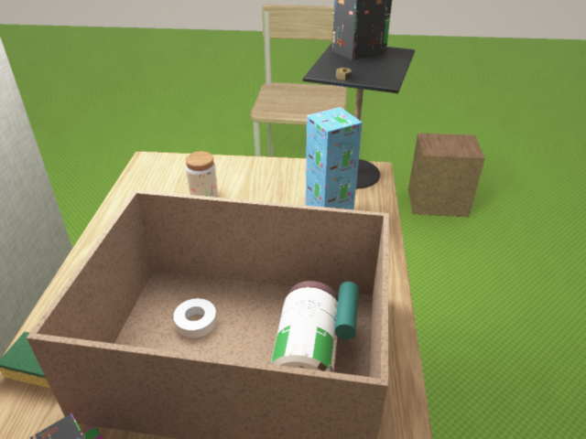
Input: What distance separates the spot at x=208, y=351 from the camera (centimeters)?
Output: approx. 75.6 cm
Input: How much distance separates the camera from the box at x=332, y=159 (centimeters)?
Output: approx. 89.5 cm
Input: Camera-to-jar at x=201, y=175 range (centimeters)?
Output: approx. 101.3 cm
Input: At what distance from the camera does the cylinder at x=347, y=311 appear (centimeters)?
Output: approx. 71.2 cm
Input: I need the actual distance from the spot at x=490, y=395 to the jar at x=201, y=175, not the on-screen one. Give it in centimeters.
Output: approx. 128.1 cm
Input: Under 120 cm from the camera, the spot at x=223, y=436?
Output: yes
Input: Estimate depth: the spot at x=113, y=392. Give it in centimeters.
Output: approx. 60.7 cm
